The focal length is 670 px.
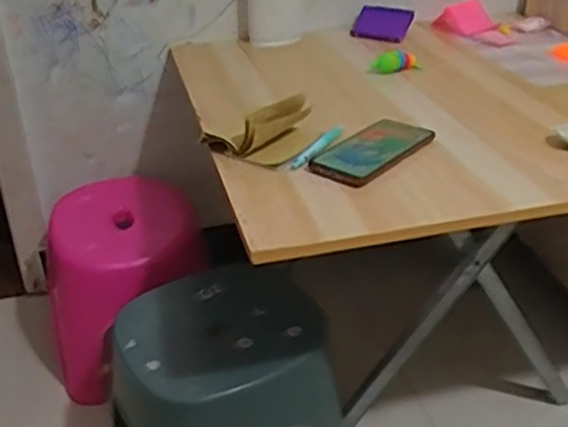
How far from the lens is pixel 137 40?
46.41 inches

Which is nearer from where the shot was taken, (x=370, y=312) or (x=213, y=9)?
(x=370, y=312)

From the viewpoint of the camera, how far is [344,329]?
40.20 inches

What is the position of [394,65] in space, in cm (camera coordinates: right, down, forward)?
(17.4, -23.2, 106.0)

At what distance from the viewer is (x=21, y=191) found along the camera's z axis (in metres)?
1.274

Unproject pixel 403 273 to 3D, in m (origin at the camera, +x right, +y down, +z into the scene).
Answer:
(0.179, 0.090, 1.007)

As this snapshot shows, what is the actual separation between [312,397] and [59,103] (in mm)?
703

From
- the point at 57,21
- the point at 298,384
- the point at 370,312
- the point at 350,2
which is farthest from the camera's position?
the point at 350,2

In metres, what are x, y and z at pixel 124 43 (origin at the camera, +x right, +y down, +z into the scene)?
(-0.280, -0.297, 1.177)

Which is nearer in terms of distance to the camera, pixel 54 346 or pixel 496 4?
pixel 54 346

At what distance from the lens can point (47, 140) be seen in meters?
1.243

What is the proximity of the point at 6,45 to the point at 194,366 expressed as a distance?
639mm

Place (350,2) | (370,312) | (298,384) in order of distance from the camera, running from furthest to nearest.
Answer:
1. (350,2)
2. (370,312)
3. (298,384)

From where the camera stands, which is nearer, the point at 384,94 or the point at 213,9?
the point at 384,94

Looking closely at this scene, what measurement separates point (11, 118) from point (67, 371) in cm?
45.8

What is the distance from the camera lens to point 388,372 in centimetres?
101.1

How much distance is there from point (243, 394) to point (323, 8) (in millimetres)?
737

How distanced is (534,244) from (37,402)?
977 millimetres

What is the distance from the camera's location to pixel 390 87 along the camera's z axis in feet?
3.413

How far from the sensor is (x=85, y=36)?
1156mm

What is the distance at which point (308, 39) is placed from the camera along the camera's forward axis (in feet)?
4.106

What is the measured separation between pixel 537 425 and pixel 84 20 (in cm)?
100.8

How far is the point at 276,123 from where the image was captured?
0.800m
